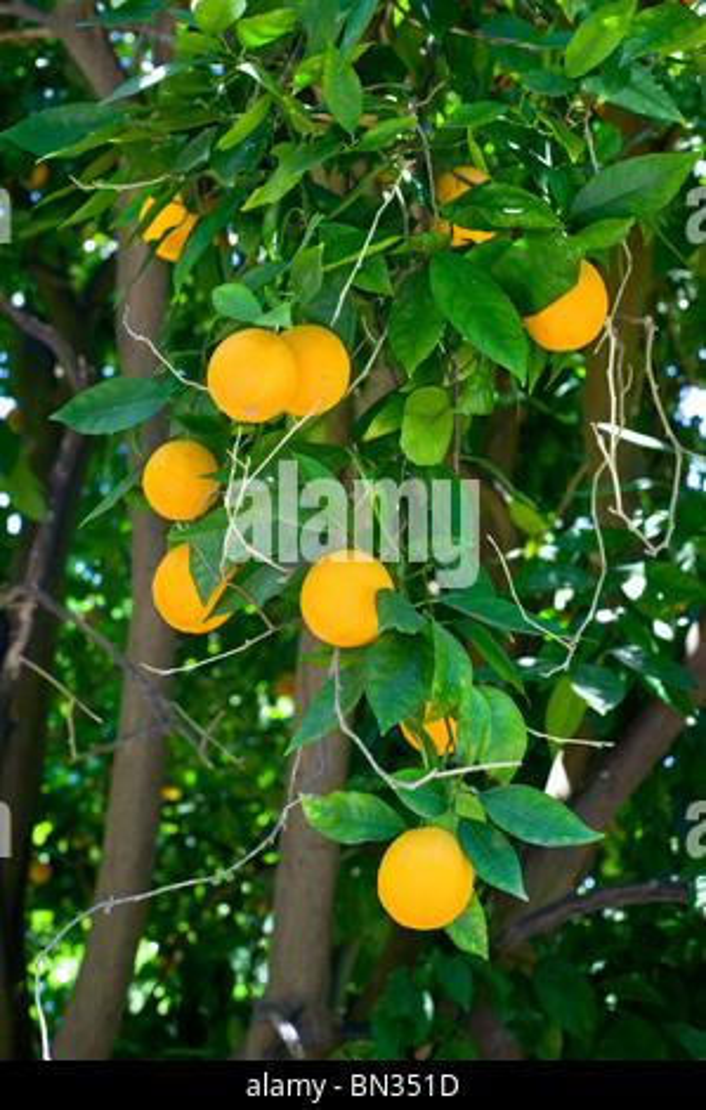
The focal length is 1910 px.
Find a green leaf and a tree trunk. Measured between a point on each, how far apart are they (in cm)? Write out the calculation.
Green leaf: pixel (480, 310), depth ≈ 135.8 cm
Tree trunk: pixel (138, 716), depth ≈ 234.6 cm
Offset in the image plane ≈ 51.5 cm
Depth offset = 234.6 - 135.8 = 98.8 cm
Total distance = √(offset in the image plane² + depth offset²) = √(51.5² + 98.8²) = 111.4 cm
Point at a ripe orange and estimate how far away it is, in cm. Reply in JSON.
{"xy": [423, 879], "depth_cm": 131.5}
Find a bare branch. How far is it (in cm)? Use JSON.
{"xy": [591, 908], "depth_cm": 211.2}
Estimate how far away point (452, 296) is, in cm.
136.8
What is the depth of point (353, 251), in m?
1.396
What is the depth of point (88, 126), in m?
1.546
